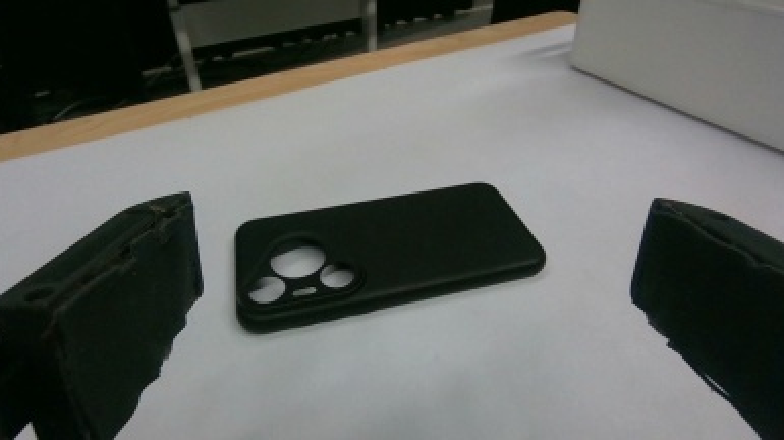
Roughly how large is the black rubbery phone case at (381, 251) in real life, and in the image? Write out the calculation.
Real size ≈ 16.1 cm
Edge pixels: (237, 281), (523, 223)
Apparent size = √((523 − 237)² + (281 − 223)²) = 292 px
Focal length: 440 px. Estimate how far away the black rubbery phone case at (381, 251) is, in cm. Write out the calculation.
Depth = focal length × real size ÷ apparent size = 440 × 16.1 ÷ 292 = 24.3 cm
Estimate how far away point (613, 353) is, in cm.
20.1
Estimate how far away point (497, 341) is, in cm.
20.7
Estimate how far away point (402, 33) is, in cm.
242.8
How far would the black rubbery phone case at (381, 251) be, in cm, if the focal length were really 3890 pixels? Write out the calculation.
Depth = focal length × real size ÷ apparent size = 3890 × 16.1 ÷ 292 = 214.5 cm
